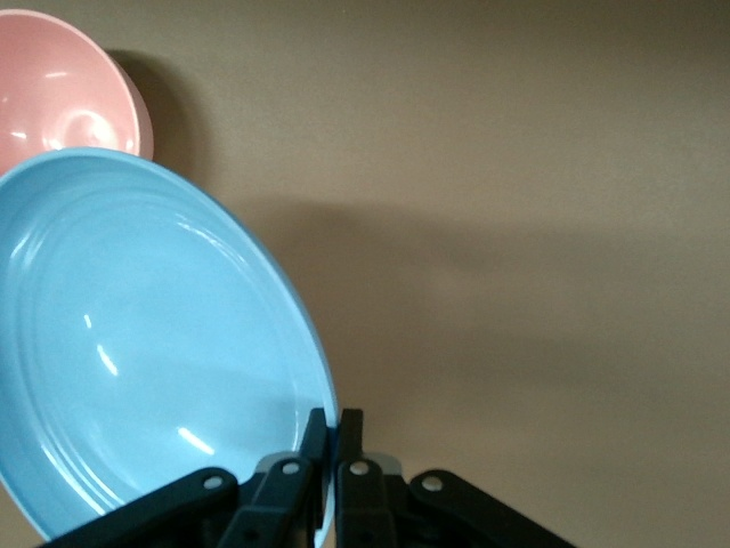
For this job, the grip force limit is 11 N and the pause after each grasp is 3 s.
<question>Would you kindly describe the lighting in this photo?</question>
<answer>The lighting is uneven, with bright glints on the shiny surfaces and soft shadows on the tan background.</answer>
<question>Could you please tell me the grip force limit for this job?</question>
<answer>11 N</answer>
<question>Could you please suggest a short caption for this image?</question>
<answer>Robot gripper at work with tableware</answer>
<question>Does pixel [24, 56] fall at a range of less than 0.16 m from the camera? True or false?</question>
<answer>False</answer>
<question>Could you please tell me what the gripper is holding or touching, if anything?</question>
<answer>The gripper's fingers appear to be pinching the rim of a blue dish.</answer>
